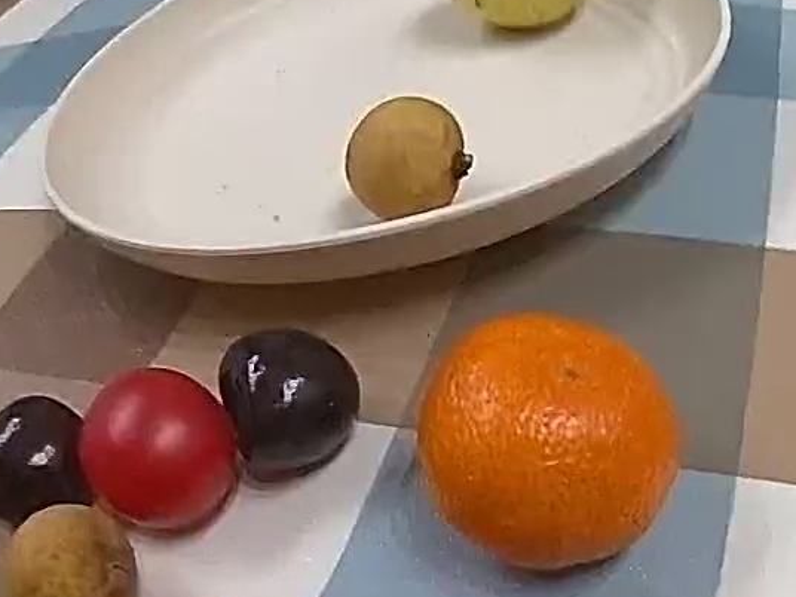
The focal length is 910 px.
Identify which is larger in the physical world, the small brownish fruit seen at (69, 557) or the orange seen at (547, 429).
(A) the orange (B) the small brownish fruit
-> A
Moving the orange seen at (547, 429) toward the round cream plate seen at (201, 134): is that a move to the left or to the right in this view?
(A) right (B) left
-> B
In the photo, is the orange seen at (547, 429) further right or further left than the small brownish fruit seen at (69, 557)?
(A) left (B) right
-> B
Relative to the red tomato seen at (159, 443), is the orange seen at (547, 429) on the left or the right in the image?
(A) right (B) left
-> A
Which is it for the orange seen at (547, 429) to reach the round cream plate seen at (201, 134): farther from the camera, or closer to it?
(A) farther (B) closer
-> A
